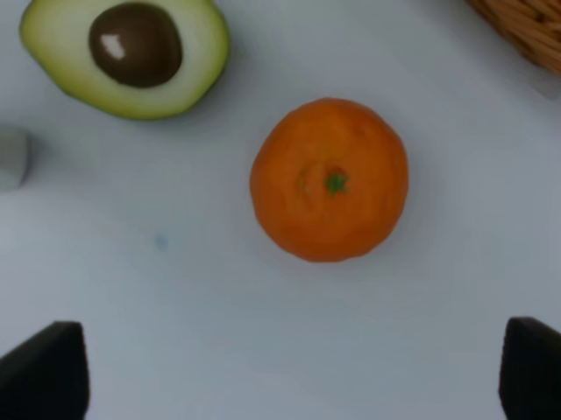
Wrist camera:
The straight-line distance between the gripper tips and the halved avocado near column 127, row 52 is 151mm.
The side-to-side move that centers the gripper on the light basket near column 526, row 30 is 102mm right.
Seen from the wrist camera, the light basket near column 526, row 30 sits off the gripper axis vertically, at 59mm up.
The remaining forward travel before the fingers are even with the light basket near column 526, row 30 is 145mm.
